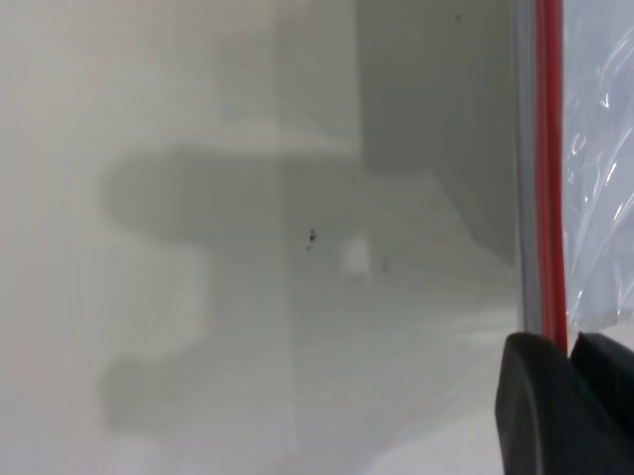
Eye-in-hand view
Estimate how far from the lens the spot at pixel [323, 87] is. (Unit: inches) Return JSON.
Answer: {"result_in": 8.6}
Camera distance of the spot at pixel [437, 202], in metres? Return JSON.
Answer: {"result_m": 0.231}
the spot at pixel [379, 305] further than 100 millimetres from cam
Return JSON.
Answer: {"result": true}
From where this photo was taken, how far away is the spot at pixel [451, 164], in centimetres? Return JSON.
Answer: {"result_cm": 23.1}
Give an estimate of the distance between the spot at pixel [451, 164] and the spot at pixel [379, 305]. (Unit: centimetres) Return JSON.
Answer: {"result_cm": 6.0}
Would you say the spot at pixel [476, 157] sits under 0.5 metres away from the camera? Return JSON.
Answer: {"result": true}
